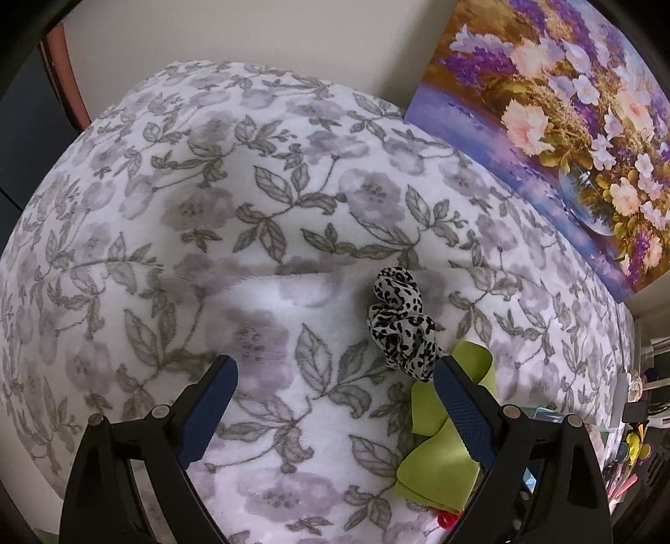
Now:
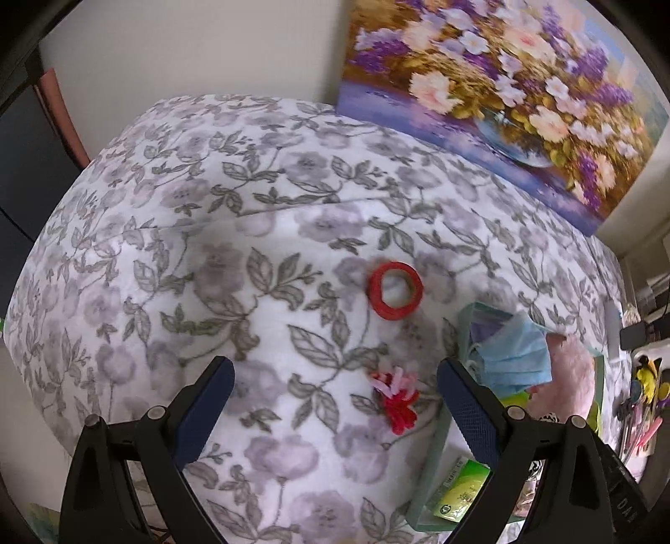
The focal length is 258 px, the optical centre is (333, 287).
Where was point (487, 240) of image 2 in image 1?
[549, 320]
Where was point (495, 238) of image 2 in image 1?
[556, 318]
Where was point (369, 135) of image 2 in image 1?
[445, 160]
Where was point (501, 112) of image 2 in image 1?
[587, 172]
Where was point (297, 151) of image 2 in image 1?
[360, 168]
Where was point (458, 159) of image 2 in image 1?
[530, 209]
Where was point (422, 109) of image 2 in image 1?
[508, 144]
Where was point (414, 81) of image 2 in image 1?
[510, 109]
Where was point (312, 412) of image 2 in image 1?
[366, 516]
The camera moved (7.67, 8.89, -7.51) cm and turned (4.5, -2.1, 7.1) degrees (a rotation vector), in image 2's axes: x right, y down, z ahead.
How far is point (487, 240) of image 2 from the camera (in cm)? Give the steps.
In image 1: (549, 320)
Lens distortion: too large to triangulate
Estimated depth ≈ 30.1 cm
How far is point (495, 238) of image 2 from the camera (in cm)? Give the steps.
In image 1: (556, 318)
Lens distortion: too large to triangulate
Estimated depth ≈ 30.1 cm
